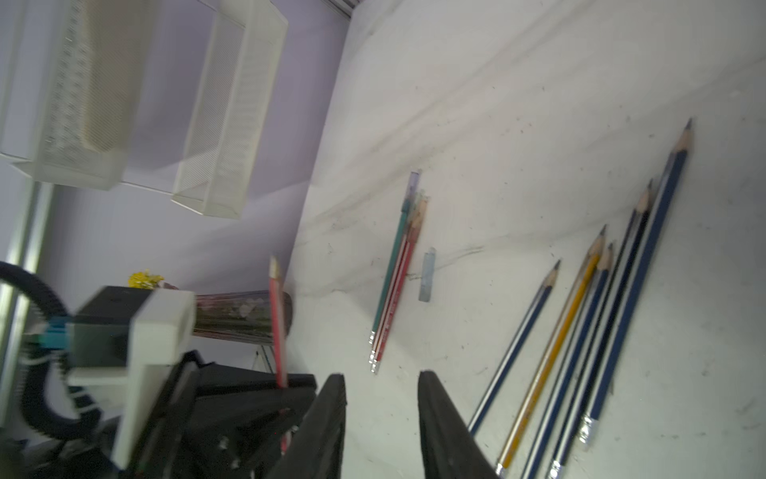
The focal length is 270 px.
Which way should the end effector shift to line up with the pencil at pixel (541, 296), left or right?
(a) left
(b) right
(b) right
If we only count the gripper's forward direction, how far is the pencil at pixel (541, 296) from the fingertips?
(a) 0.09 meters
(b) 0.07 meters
(a) 0.09 meters
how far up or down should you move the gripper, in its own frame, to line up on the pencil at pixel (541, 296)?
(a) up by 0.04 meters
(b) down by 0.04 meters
(b) down by 0.04 meters
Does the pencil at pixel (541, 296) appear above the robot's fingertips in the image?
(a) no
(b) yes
(b) yes
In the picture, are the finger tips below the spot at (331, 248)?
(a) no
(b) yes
(b) yes
